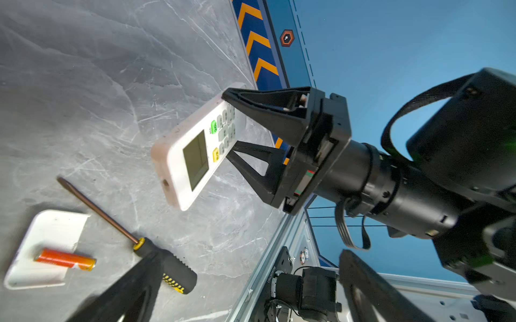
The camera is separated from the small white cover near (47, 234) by 15.8 cm.
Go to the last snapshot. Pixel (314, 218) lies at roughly 69.9 cm from the camera.
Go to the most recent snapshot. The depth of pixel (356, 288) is 8.6 cm.
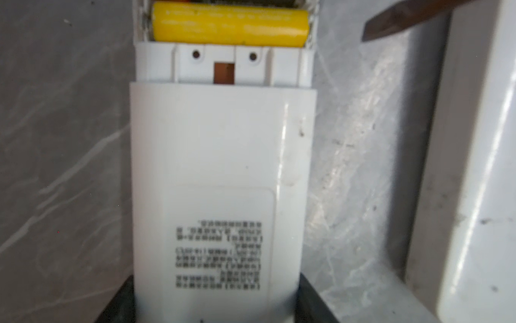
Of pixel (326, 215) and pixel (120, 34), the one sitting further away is pixel (326, 215).
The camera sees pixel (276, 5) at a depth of 6.9 cm.
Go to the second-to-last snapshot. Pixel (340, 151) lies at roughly 12.4 cm from the camera.
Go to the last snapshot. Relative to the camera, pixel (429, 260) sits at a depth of 9.2 cm.
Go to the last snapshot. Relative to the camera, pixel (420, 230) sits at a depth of 9.5 cm.
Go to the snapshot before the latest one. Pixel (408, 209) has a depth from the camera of 13.9 cm.
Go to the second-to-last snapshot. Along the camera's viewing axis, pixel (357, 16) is 46.5 cm out.
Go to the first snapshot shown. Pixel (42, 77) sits 17.6 cm from the camera.
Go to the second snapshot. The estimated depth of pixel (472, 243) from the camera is 8.4 cm.
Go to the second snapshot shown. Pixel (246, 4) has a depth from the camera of 6.8 cm.
